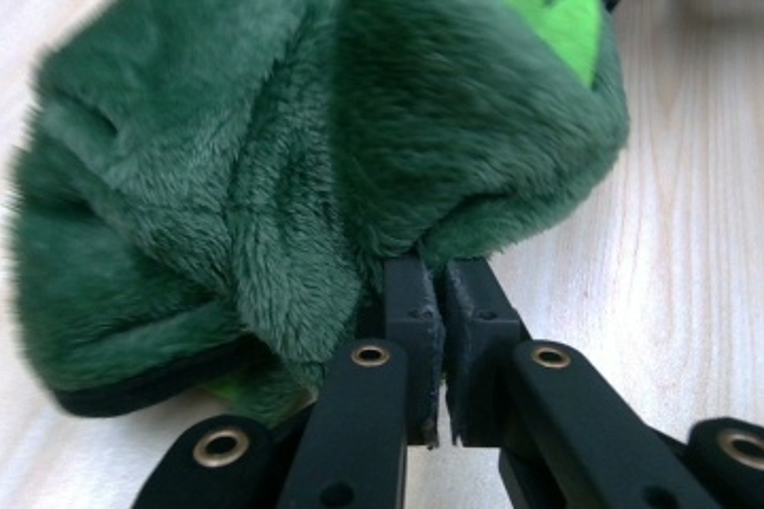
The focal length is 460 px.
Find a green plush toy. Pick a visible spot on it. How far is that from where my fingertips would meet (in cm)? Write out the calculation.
Where the fingertips would meet: pixel (429, 285), depth ≈ 11.4 cm
Green plush toy: pixel (283, 141), depth ≈ 9.0 cm
Forward = object depth - fingertip depth = 9.0 - 11.4 = -2.4 cm
Right of the fingertips ≈ -3.1 cm
Down from the fingertips ≈ -3.0 cm
Straight-line distance = √(forward² + right² + down²) = √((-2.4)² + (-3.1)² + (-3.0)²) = 4.9 cm
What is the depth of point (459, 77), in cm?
8.4
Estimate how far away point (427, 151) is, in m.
0.087
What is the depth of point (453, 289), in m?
0.087
